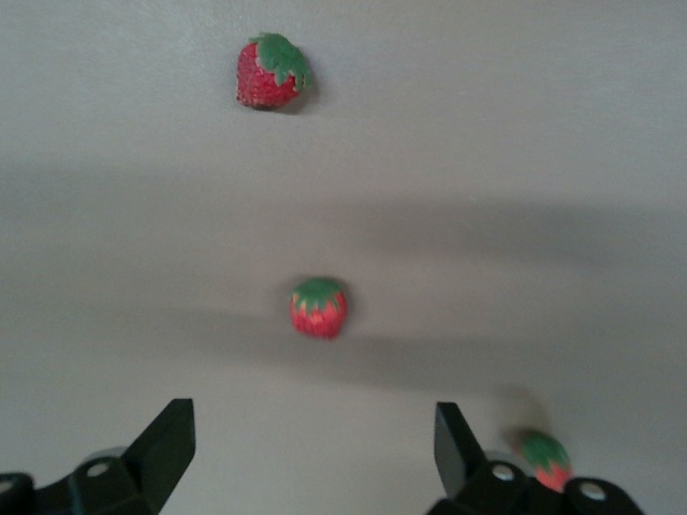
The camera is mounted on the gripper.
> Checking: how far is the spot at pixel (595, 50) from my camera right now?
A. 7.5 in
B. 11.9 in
A
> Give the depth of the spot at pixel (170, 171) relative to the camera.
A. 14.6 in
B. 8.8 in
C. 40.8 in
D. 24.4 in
B
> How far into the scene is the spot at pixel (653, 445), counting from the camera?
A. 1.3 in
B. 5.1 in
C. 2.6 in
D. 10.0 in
D
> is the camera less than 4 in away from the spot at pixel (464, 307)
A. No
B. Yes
A
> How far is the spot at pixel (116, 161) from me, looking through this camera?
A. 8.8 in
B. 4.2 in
A
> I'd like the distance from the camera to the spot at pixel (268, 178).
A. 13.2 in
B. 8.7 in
B
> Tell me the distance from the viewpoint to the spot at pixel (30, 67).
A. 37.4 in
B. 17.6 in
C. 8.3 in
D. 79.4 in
C
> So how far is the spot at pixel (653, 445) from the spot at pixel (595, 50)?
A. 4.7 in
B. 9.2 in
B
